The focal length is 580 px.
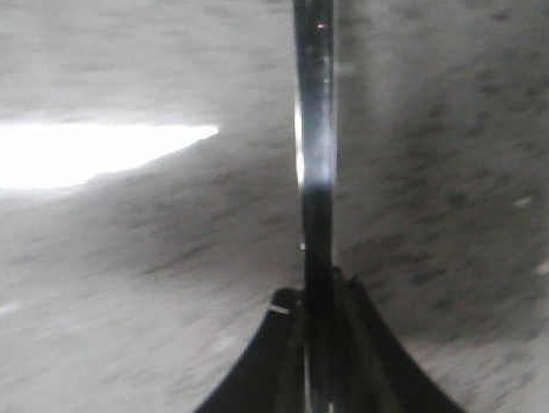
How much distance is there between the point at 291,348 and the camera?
3.55 inches

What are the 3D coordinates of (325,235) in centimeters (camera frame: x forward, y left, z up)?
(12.0, -1.1, -0.6)

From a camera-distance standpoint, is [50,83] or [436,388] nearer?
[436,388]

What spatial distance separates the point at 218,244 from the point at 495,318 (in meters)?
0.067

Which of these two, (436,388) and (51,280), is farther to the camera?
(51,280)

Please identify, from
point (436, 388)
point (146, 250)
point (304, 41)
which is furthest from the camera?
point (146, 250)

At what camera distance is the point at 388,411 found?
2.87 inches

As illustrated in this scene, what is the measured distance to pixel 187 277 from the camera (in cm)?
13.4

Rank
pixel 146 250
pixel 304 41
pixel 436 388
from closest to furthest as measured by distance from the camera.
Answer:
pixel 436 388
pixel 304 41
pixel 146 250

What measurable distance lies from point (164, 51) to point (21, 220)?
4.9 cm

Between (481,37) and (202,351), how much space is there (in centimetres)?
9.4

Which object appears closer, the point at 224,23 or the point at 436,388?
the point at 436,388

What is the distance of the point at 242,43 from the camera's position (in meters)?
0.115

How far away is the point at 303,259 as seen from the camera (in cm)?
13.2

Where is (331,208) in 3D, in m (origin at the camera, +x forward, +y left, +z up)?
(0.124, -0.012, 0.000)

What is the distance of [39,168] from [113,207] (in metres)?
0.017

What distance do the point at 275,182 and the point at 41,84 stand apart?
0.167 feet

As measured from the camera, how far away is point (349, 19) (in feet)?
0.371

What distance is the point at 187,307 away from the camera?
0.449 feet

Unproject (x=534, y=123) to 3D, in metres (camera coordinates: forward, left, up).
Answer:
(0.120, -0.055, 0.018)

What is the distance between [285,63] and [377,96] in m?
0.020

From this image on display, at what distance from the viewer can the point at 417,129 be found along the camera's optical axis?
0.121 meters

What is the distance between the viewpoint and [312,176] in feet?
0.399
